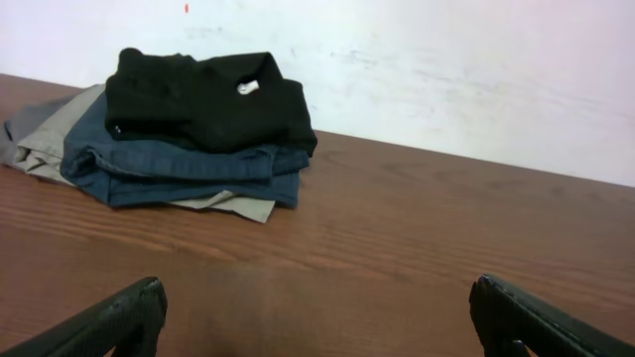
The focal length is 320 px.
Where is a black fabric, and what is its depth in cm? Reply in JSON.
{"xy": [177, 104], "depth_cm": 35.1}
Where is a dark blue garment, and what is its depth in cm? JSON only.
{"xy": [137, 172], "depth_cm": 30.9}
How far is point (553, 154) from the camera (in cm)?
64.1
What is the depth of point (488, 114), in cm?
59.7
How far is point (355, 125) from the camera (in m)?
0.607
